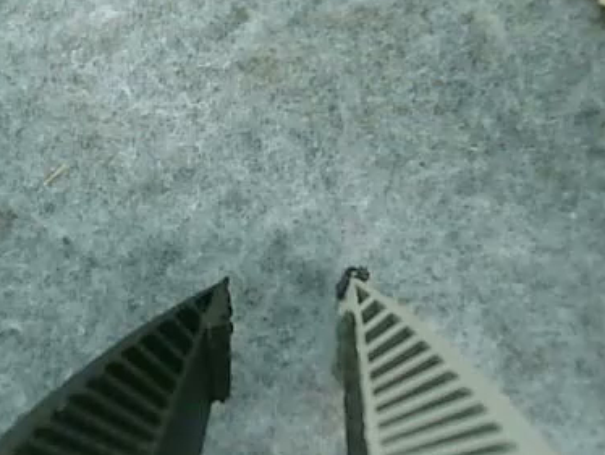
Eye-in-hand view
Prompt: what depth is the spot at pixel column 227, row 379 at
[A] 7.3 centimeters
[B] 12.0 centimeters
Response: [B] 12.0 centimeters

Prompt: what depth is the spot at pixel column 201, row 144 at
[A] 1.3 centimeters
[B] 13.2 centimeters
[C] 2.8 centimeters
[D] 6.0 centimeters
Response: [B] 13.2 centimeters

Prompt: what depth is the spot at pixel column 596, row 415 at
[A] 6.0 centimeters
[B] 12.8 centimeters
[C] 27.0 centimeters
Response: [B] 12.8 centimeters

